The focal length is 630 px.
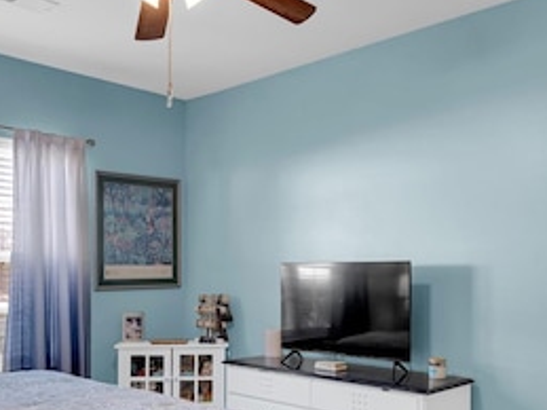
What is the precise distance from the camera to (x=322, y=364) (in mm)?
3484

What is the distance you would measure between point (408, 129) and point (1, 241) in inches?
101

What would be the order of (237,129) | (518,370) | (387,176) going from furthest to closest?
(237,129)
(387,176)
(518,370)

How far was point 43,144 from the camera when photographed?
404 centimetres

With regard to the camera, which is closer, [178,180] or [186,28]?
[186,28]

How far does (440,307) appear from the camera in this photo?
3.38m

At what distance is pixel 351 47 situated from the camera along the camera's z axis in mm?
3903

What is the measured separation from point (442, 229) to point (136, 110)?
7.88 ft

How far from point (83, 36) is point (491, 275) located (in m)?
2.59

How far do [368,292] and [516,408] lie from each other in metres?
0.95

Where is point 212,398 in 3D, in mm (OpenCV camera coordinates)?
(-417, 1335, 4233)

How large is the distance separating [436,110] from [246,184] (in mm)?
1528

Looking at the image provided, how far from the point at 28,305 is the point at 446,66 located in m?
2.80

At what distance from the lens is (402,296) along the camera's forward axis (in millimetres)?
3320

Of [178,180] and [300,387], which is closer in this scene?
[300,387]

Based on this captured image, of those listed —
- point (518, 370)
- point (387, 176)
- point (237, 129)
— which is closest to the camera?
point (518, 370)

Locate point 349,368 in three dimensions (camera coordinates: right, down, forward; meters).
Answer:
(0.44, 0.95, 3.56)

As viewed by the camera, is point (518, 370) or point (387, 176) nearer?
point (518, 370)

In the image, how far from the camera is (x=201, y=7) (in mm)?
3330

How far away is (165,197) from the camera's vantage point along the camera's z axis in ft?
15.7

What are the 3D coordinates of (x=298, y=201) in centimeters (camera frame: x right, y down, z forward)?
(17, -1, 418)

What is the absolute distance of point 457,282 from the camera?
131 inches

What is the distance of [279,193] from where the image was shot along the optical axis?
4.31 metres
